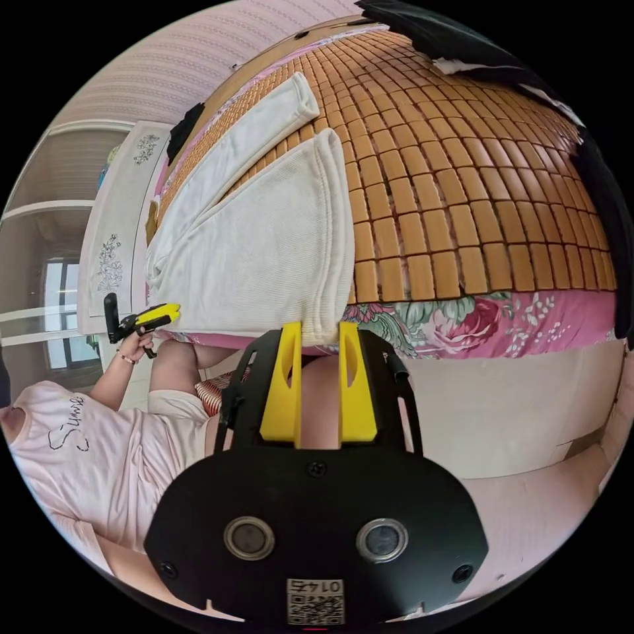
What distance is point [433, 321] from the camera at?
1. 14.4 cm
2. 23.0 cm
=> 1. 14.4 cm
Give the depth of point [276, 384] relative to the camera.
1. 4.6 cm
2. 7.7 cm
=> 2. 7.7 cm
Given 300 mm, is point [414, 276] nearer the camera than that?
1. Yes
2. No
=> 1. Yes
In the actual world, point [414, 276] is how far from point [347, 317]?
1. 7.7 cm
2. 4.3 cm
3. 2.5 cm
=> 1. 7.7 cm
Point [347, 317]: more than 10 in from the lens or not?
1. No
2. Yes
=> 1. No
